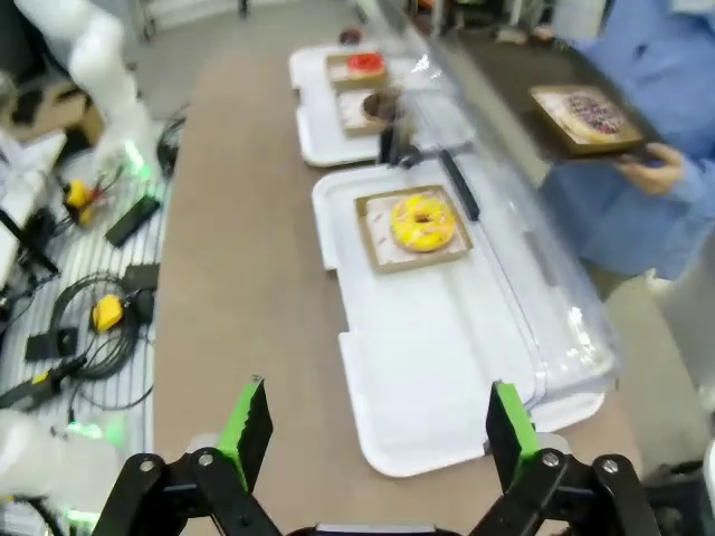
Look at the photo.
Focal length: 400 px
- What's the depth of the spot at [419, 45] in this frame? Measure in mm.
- 606mm
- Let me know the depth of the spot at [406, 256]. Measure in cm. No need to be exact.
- 57cm
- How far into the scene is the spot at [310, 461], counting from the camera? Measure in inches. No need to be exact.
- 17in
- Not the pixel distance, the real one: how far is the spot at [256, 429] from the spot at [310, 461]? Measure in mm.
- 348mm
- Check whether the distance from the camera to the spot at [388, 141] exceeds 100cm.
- No
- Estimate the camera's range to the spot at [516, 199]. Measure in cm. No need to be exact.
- 39cm
